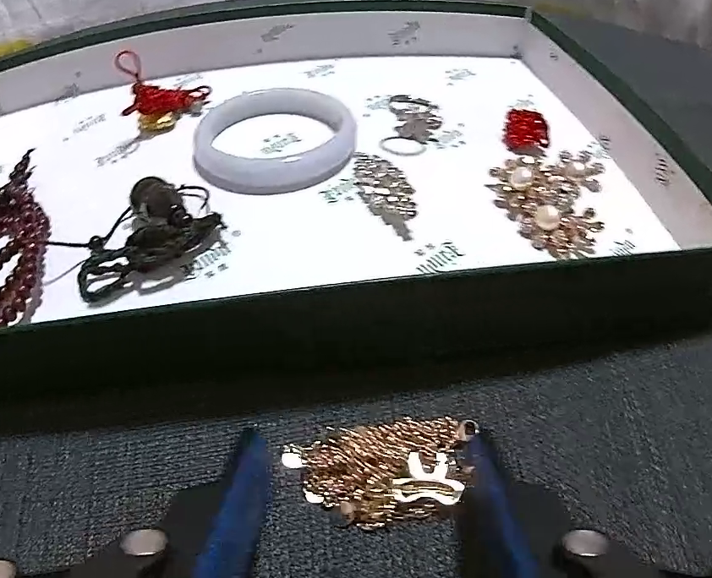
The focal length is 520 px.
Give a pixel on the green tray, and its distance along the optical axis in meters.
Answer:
[284,353], 0.131 meters

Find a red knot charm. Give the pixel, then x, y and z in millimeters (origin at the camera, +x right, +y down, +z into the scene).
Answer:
(153, 95), at (-93, -89, 215)

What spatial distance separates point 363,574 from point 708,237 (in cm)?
16.8

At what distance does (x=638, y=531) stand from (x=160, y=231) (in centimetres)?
16.7

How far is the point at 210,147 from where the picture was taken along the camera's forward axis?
7.85 inches

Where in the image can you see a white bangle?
[276,142]

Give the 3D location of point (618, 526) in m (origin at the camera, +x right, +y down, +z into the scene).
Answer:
(0.068, 0.061, 0.112)

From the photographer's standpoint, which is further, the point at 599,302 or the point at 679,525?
the point at 599,302

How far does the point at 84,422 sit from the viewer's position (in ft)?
0.42

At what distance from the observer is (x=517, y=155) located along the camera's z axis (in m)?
0.22

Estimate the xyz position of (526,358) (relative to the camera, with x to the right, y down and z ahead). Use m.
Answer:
(0.050, 0.020, 0.148)

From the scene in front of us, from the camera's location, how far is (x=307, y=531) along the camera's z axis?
0.372 feet

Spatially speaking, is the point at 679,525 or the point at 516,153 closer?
the point at 679,525

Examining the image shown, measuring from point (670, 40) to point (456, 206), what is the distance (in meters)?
0.47

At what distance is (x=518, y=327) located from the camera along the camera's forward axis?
5.57 inches

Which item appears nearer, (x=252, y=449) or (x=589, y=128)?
(x=252, y=449)

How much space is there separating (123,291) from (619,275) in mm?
151

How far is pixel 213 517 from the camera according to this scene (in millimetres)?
83

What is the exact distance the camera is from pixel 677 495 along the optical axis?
0.12 metres

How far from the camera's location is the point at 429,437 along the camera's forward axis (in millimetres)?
126
